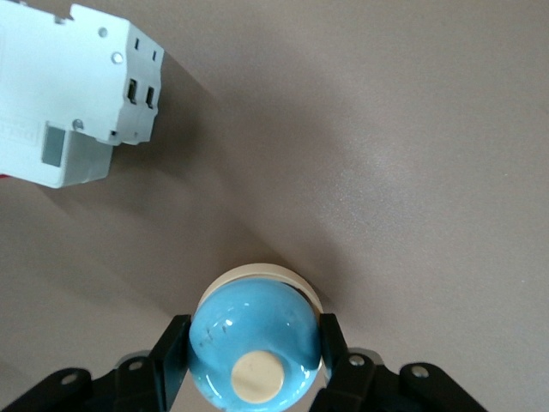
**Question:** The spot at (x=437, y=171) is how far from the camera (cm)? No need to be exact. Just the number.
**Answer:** 16

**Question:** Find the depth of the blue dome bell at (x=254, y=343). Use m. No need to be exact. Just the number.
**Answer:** 0.13

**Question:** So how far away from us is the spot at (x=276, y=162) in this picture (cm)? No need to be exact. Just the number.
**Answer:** 16

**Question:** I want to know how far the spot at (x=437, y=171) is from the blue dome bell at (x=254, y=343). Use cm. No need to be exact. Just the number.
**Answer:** 11

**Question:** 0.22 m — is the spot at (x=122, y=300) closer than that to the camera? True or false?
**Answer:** True.

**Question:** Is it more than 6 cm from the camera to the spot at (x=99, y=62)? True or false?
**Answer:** True.

